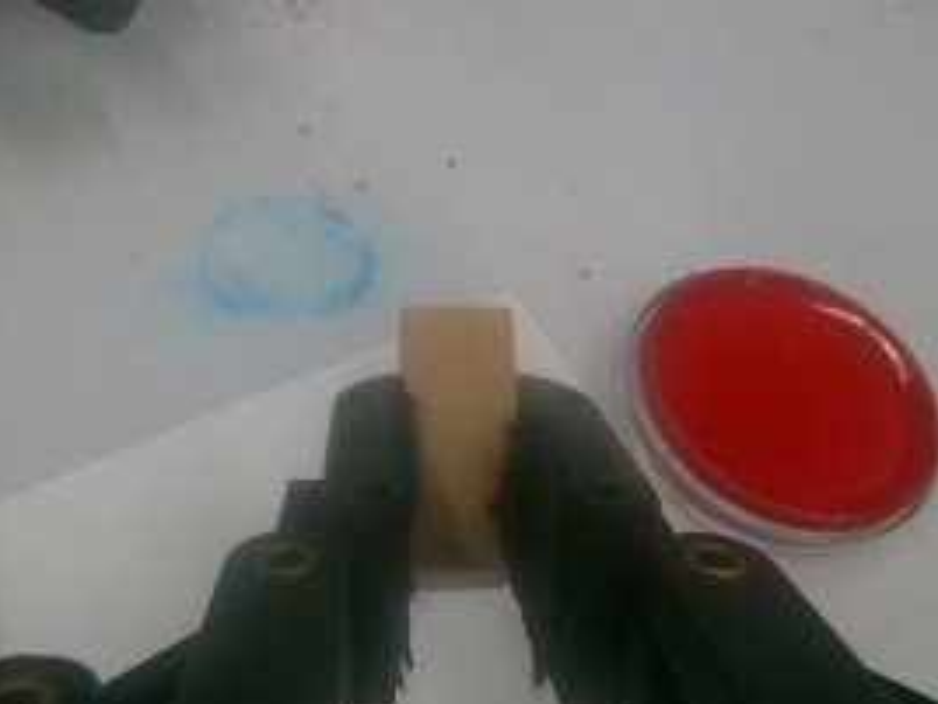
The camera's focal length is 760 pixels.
width (the red ink dish) = 7.8 centimetres.
more remote of the red ink dish and the small tan wooden block = The red ink dish.
